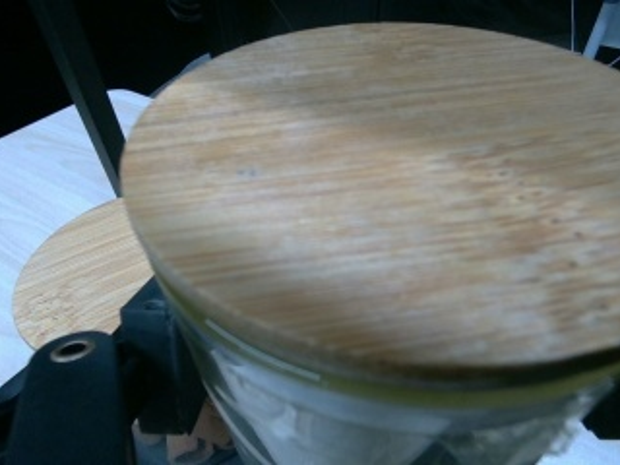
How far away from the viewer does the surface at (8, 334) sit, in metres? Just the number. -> 0.237
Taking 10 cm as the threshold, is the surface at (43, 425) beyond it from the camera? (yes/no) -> No
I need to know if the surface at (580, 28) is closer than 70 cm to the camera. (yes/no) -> No
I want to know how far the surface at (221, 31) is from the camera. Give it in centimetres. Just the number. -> 138.1
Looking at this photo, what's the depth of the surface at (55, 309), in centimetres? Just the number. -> 11.5
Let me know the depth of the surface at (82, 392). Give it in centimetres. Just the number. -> 6.3
